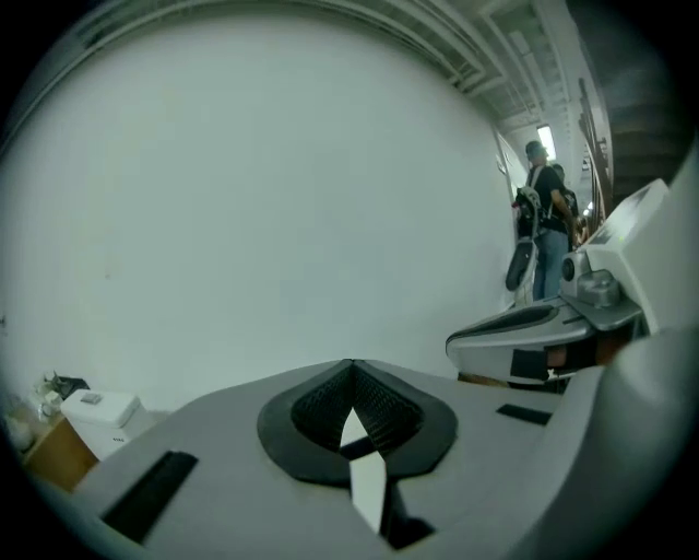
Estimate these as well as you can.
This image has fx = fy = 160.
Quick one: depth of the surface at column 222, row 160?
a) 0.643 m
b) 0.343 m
b
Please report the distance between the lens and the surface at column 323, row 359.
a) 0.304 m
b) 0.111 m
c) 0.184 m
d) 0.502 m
d
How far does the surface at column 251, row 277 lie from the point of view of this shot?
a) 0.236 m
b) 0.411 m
b
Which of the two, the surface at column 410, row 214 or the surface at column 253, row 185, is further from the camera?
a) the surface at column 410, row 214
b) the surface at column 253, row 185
a
